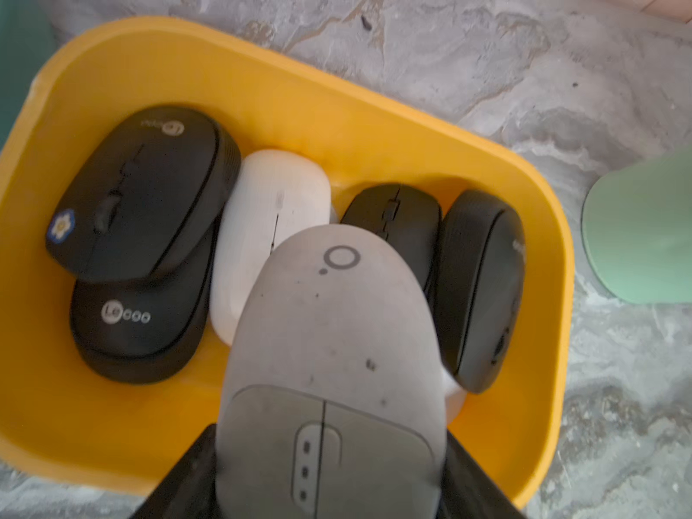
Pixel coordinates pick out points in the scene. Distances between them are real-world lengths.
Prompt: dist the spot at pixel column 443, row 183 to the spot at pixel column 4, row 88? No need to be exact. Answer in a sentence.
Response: The spot at pixel column 4, row 88 lies at a distance from the spot at pixel column 443, row 183 of about 23 centimetres.

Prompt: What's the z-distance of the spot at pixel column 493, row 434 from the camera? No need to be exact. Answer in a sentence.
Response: The z-distance from the camera to the spot at pixel column 493, row 434 is 15 centimetres.

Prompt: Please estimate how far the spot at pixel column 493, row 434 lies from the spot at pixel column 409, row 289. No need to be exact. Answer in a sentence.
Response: The actual distance between the spot at pixel column 493, row 434 and the spot at pixel column 409, row 289 is close to 12 centimetres.

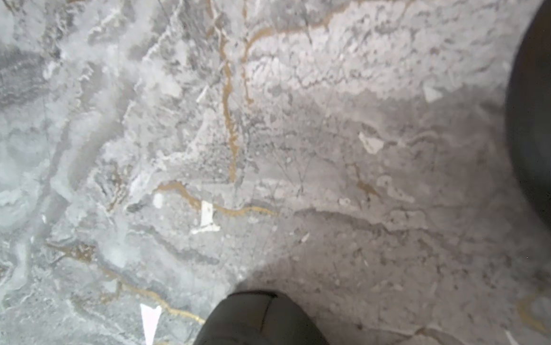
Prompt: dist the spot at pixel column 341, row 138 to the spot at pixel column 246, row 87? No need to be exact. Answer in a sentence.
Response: The spot at pixel column 246, row 87 lies at a distance from the spot at pixel column 341, row 138 of about 3 centimetres.

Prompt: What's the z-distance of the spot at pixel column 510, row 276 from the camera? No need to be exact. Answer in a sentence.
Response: The z-distance from the camera to the spot at pixel column 510, row 276 is 8 centimetres.

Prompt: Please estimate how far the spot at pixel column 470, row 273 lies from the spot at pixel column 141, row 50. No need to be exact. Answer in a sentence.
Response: The actual distance between the spot at pixel column 470, row 273 and the spot at pixel column 141, row 50 is close to 12 centimetres.

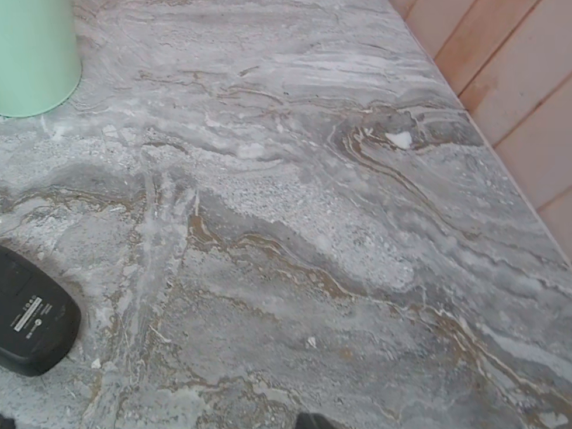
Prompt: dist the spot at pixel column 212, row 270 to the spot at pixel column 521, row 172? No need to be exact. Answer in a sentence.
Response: The spot at pixel column 521, row 172 lies at a distance from the spot at pixel column 212, row 270 of about 33 centimetres.

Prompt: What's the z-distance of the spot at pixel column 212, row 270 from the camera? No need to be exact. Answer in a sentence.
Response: The z-distance from the camera to the spot at pixel column 212, row 270 is 29 centimetres.

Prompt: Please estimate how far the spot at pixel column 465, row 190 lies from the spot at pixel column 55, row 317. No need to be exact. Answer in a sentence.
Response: The actual distance between the spot at pixel column 465, row 190 and the spot at pixel column 55, row 317 is close to 34 centimetres.

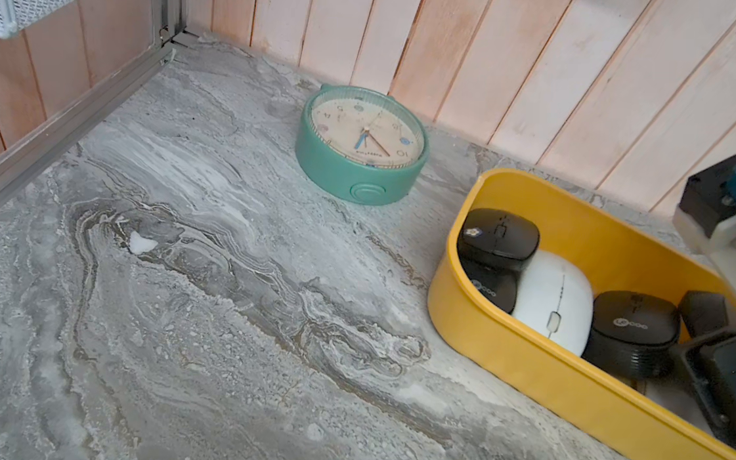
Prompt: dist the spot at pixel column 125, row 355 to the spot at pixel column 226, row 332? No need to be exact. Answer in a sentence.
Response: The spot at pixel column 226, row 332 lies at a distance from the spot at pixel column 125, row 355 of about 6 centimetres.

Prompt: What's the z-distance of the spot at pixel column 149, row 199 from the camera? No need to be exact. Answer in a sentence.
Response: The z-distance from the camera to the spot at pixel column 149, row 199 is 33 centimetres.

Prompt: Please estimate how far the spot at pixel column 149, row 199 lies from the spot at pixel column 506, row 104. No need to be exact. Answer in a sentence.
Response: The actual distance between the spot at pixel column 149, row 199 and the spot at pixel column 506, row 104 is close to 41 centimetres.

